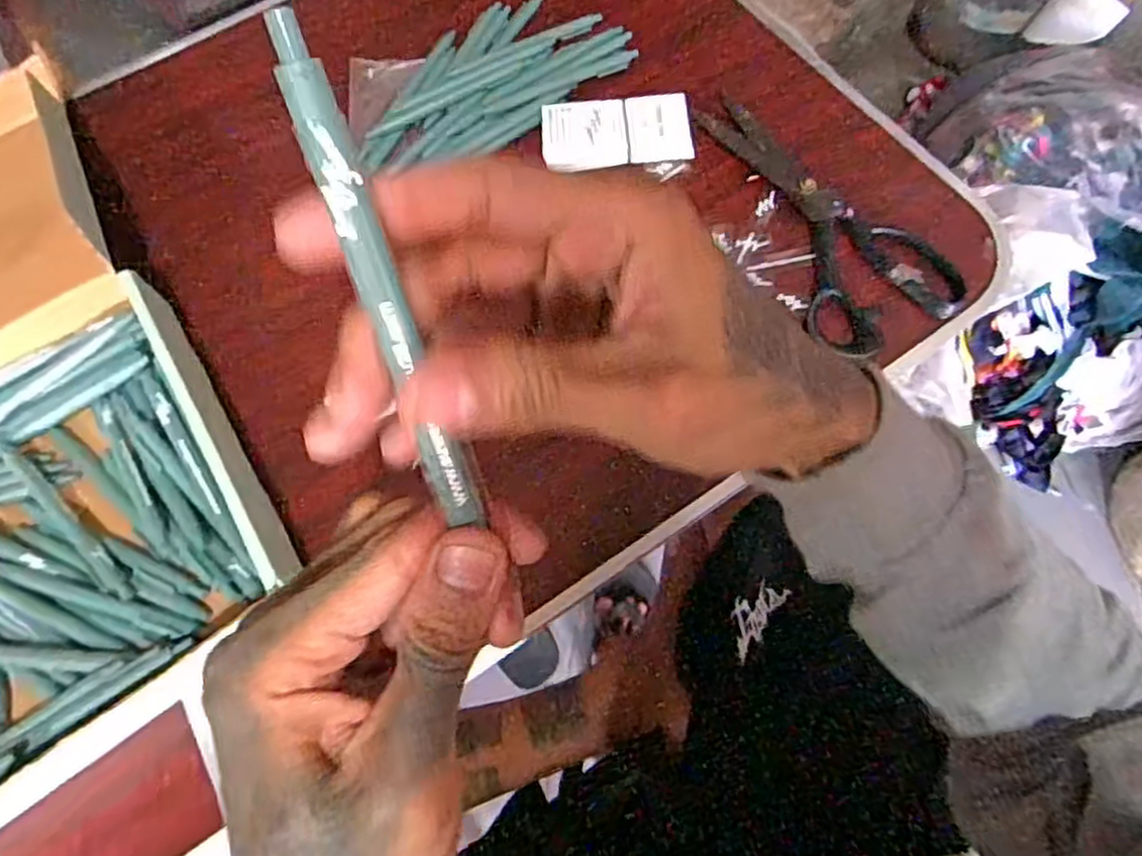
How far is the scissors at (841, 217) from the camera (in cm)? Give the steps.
Edges: (693, 115), (960, 312)
Real span across the line of sight ≈ 24.1 cm
Span in pixels = √((960 - 693)² + (312 - 115)²) = 332 px
Focal length ≈ 710 px
Depth = focal length · real span / span in pixels = 710 · 24.1 / 332 = 51.5 cm
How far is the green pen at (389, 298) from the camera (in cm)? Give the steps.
Edges: (277, 8), (468, 526)
Real span across the line of sight ≈ 13.1 cm
Span in pixels = √((468 - 277)² + (526 - 8)²) = 552 px
Depth = focal length · real span / span in pixels = 710 · 13.1 / 552 = 16.8 cm
